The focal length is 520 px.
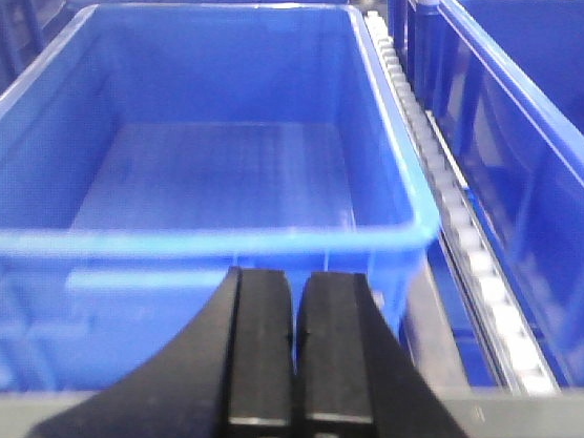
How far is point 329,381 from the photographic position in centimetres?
8.9

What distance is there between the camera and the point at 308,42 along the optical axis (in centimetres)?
61.4

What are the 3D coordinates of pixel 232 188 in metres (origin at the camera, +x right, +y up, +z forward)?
(-0.067, 0.034, 0.580)

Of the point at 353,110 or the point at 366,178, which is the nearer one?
the point at 366,178

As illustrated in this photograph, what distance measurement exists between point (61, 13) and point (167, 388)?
0.98m

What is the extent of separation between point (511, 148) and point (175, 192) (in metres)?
0.34

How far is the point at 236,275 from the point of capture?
11.9 cm

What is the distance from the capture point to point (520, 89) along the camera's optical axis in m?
0.43

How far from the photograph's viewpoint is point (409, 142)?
364mm

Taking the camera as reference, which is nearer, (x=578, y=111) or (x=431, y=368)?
(x=431, y=368)

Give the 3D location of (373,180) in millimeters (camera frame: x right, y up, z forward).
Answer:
(67, 32, 429)

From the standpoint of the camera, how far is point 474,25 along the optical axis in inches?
21.59

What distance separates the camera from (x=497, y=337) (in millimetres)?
454

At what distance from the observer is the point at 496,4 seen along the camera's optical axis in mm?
654

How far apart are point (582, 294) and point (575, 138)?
0.11 meters

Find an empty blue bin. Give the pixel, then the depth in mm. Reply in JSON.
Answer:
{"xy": [211, 164], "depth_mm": 615}

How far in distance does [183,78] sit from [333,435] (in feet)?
2.01

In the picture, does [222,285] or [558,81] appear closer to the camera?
[222,285]
